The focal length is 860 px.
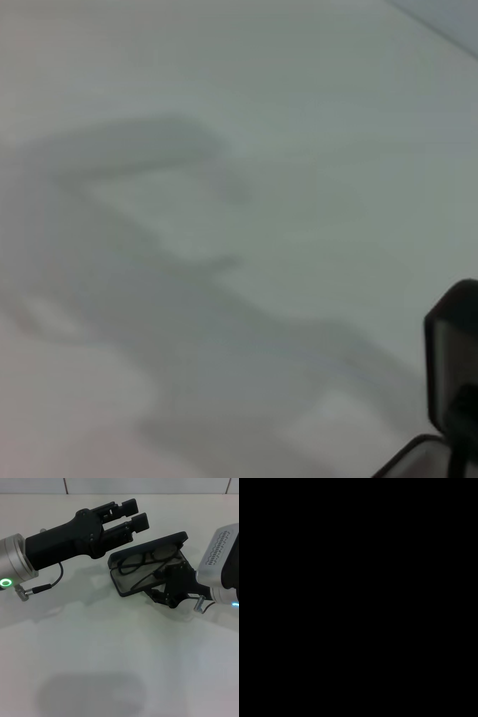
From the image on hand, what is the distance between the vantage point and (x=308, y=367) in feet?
0.894

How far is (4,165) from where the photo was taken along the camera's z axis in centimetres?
34.6

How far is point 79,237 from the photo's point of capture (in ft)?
1.029

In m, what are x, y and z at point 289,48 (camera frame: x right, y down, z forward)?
(0.029, -0.109, 0.490)

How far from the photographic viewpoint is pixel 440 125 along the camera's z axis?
1.422ft

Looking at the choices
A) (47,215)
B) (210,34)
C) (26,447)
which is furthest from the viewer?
(210,34)

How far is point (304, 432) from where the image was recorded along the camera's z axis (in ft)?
0.820

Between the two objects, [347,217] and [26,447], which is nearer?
[26,447]

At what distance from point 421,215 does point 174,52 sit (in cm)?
17.6

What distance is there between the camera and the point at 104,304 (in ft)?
0.934

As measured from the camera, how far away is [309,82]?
17.90 inches

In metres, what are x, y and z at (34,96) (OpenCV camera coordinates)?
(-0.092, -0.065, 0.397)

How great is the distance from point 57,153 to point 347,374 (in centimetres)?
15.9

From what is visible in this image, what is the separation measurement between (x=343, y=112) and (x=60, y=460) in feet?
0.824

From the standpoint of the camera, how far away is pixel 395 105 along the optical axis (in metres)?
0.445

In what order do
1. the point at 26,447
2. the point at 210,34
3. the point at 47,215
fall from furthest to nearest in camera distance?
the point at 210,34 > the point at 47,215 > the point at 26,447

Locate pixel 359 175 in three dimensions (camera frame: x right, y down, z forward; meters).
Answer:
(0.053, -0.028, 0.378)

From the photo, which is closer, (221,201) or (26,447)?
(26,447)

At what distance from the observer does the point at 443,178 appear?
1.270 feet

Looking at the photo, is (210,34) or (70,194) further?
(210,34)

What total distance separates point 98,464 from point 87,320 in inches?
2.23

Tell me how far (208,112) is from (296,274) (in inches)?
4.95

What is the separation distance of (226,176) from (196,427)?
13.9 cm
